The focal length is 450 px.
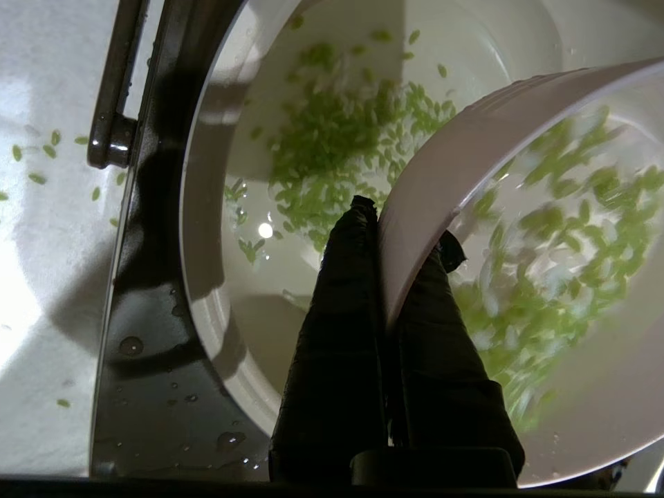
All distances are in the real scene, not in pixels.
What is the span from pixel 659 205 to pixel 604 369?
6.4 cm

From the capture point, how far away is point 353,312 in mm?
92

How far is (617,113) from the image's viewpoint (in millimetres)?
131

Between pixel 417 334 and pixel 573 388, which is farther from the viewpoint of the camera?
pixel 573 388

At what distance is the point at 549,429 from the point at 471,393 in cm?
11.8

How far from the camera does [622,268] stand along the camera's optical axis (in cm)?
16.1

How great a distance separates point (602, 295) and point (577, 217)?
0.114 ft

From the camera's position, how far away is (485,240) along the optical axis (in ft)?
0.512

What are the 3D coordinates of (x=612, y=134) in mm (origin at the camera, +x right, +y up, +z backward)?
(86, 35, -136)

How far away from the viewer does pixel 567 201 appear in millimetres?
151

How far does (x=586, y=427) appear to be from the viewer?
0.167m

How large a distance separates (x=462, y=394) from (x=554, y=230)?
0.326ft

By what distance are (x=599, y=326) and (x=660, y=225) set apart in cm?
4.3

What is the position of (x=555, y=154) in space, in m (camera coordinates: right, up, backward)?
(0.070, 0.030, -0.141)

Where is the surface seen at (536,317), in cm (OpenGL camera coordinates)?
(7.5, -2.5, -16.5)

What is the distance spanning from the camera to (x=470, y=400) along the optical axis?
0.077 meters

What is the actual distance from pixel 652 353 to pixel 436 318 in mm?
123

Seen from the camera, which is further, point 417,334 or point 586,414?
point 586,414

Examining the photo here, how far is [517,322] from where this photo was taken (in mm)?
165

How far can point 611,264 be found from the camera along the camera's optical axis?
16.0 centimetres
